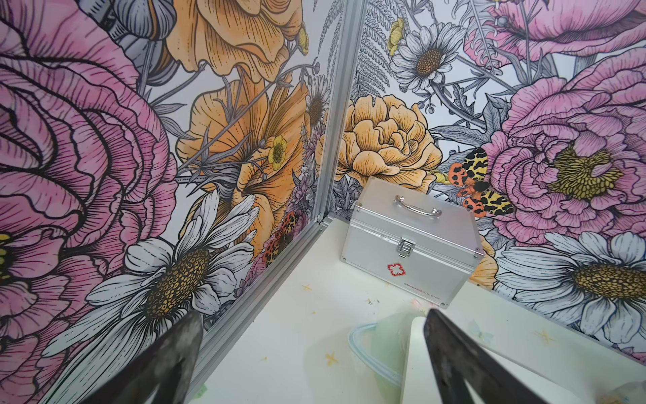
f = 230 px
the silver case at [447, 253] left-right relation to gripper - Right
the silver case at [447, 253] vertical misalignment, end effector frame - 20.3 centimetres down
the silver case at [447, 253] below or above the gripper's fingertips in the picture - Above
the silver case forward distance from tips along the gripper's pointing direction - 28.1 centimetres
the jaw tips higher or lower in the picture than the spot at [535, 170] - Lower
